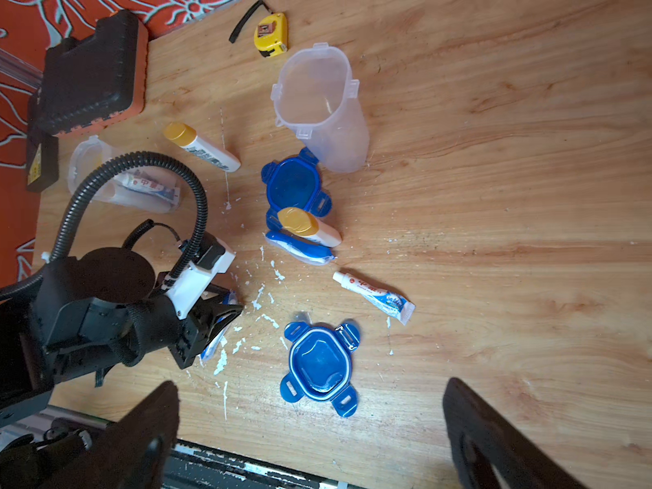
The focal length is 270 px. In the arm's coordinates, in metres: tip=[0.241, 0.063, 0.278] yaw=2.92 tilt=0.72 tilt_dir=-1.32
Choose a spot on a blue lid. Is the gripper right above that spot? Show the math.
Blue lid: pixel (319, 355)
Where the gripper would land: (392, 319)
Offset right in the image ~ -0.096 m
Offset up in the image ~ -0.048 m
Image right, in the arm's axes = (cos(yaw), sin(yaw)) = (cos(2.92), sin(2.92)) = (-0.976, 0.220)
Image up, in the arm's axes = (-sin(yaw), cos(yaw)) = (-0.220, -0.976)
Move = offset right * image right + offset up * image up = -0.096 * (-0.976, 0.220) + (-0.048) * (-0.220, -0.976) = (0.104, 0.026) m
Goal = tip + move = (0.241, 0.063) + (0.104, 0.026) = (0.345, 0.089) m
Length of the move = sqrt(0.104**2 + 0.026**2) = 0.107 m
Lined up (within 0.02 m)? 0.107 >= 0.02, so no
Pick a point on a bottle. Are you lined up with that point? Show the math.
Bottle: pixel (178, 131)
Where the gripper would land: (392, 319)
Offset right in the image ~ -0.244 m
Offset up in the image ~ 0.217 m
Image right, in the arm's axes = (cos(yaw), sin(yaw)) = (cos(2.92), sin(2.92)) = (-0.976, 0.220)
Image up, in the arm's axes = (-sin(yaw), cos(yaw)) = (-0.220, -0.976)
Move = offset right * image right + offset up * image up = -0.244 * (-0.976, 0.220) + 0.217 * (-0.220, -0.976) = (0.190, -0.265) m
Goal = tip + move = (0.241, 0.063) + (0.190, -0.265) = (0.431, -0.202) m
Length of the move = sqrt(0.190**2 + (-0.265)**2) = 0.326 m
Lined up (within 0.02 m)? 0.326 >= 0.02, so no
